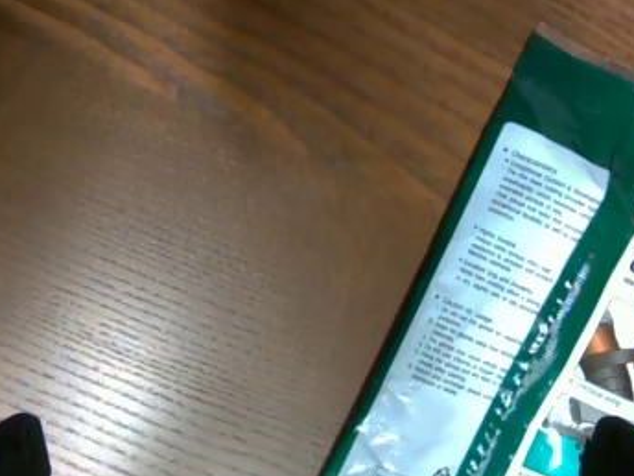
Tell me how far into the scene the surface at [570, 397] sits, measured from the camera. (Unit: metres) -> roughly 0.263 m
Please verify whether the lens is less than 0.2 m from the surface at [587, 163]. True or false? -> false
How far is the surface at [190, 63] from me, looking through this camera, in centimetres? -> roughly 24.2 cm
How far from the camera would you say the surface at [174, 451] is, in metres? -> roughly 0.263 m
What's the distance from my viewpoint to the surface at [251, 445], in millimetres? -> roughly 267 mm
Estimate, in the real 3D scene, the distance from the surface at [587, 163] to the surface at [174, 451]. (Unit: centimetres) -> roughly 21.8 cm
